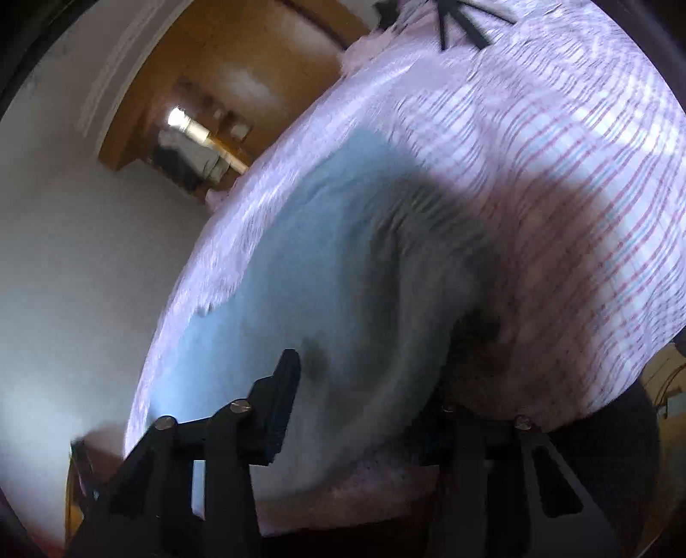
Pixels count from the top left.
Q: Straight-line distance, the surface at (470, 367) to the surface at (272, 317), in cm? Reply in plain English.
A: Straight line: 12.8 centimeters.
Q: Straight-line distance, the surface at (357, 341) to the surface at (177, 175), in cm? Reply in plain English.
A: Straight line: 353.9 centimeters.
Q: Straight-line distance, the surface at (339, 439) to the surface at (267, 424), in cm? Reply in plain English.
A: Straight line: 3.9 centimeters.
